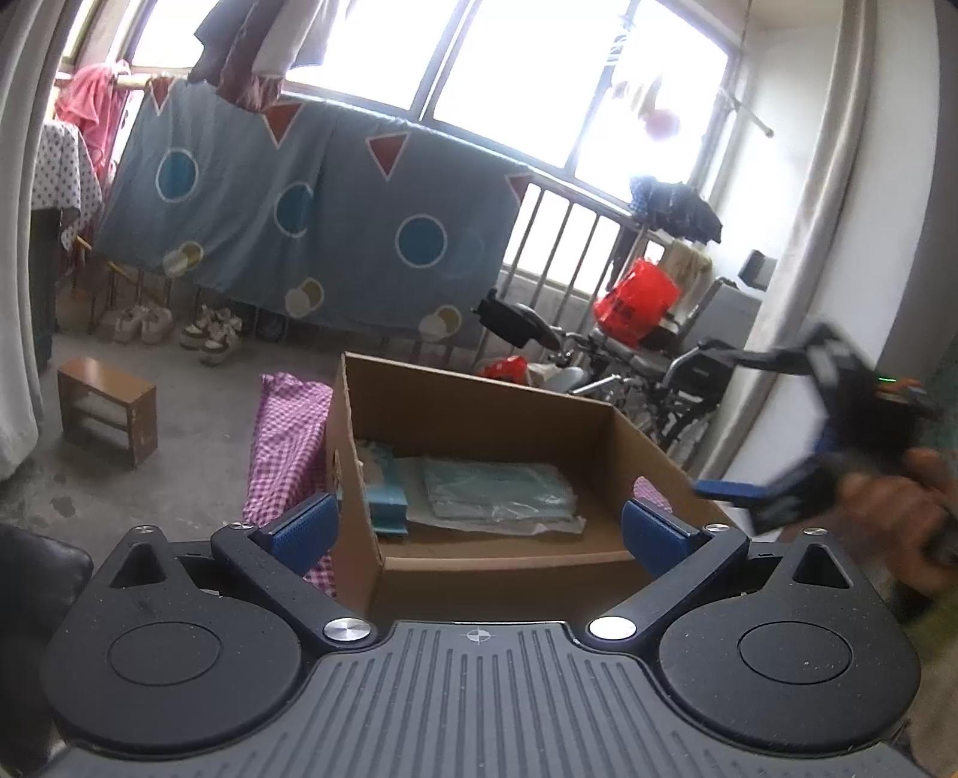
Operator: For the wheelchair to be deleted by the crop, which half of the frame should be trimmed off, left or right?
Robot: Right.
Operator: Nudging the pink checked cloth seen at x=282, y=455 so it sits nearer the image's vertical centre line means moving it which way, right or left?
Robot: Right.
